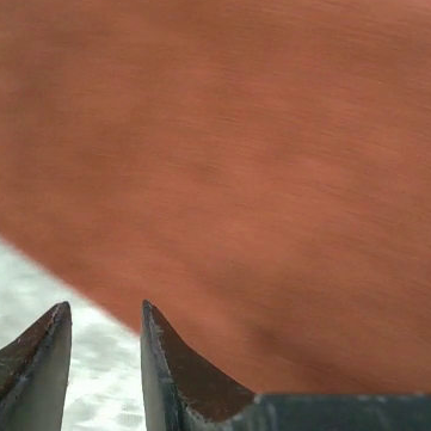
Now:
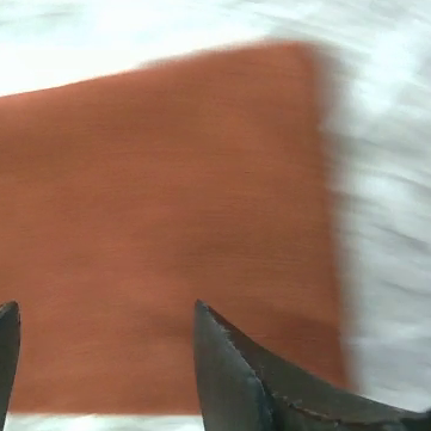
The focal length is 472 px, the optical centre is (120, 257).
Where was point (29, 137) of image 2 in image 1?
[278, 36]
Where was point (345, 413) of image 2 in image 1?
on the gripper
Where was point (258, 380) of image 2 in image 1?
on the gripper
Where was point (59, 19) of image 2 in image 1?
out of view
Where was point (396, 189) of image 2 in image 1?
out of view
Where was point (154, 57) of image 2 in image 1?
out of view
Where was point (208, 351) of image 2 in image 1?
on the gripper
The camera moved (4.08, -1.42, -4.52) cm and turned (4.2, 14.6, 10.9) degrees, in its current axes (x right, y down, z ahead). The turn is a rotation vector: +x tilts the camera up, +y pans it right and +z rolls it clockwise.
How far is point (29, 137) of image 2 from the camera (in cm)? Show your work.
Match in image 1: (278, 36)
Lens distortion: small
With the camera's turn undone = (278, 36) rotated by (-4.2, -14.6, -10.9) degrees = (112, 71)
Disparity in x = 112 - 29 = 83 px
Pixels from centre = 112 - 120 = -8 px
Depth = (focal length * move right - pixels from centre * move ahead) / disparity = (472 * 4.08 - (-8) * (-4.52)) / 83 = (1925.76 - 36.16) / 83 = 1889.6 / 83 = 22.8 cm
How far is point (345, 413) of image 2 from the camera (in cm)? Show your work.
Match in image 1: it moves with the camera, so can't triangulate
Depth ≈ 6.7 cm
